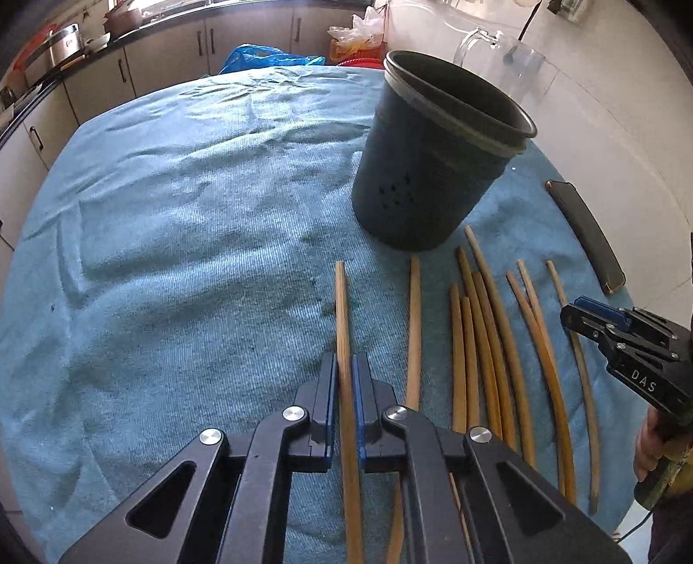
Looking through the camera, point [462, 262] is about 17.0 cm away.
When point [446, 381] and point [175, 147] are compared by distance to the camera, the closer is point [446, 381].
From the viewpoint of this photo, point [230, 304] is 13.3 cm away.
